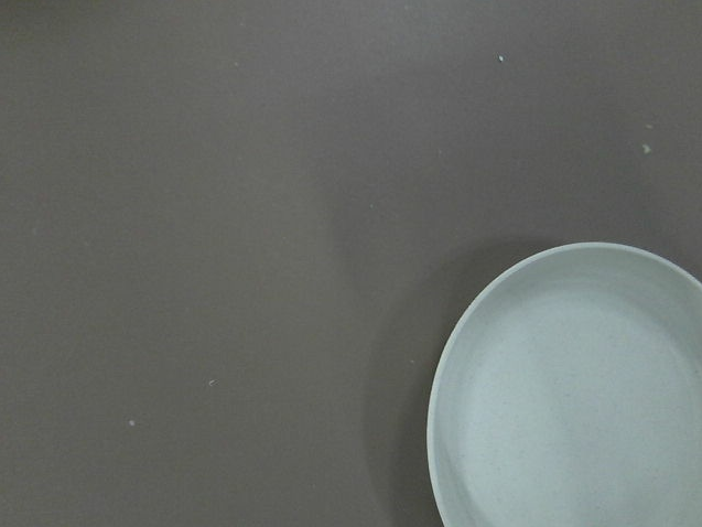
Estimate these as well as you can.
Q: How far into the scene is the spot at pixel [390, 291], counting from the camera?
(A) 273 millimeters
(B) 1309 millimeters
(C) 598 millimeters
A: (A)
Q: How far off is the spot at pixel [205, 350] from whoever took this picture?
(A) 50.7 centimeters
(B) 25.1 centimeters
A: (B)
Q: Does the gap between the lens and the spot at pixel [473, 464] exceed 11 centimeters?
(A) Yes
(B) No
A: (A)
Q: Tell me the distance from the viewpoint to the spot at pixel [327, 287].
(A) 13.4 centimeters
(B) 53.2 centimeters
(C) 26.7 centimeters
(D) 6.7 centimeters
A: (C)
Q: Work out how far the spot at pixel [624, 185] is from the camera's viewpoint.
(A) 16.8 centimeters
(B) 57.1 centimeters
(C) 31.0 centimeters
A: (C)
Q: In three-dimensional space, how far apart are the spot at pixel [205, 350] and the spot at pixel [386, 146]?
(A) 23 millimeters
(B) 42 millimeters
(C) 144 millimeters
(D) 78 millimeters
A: (C)
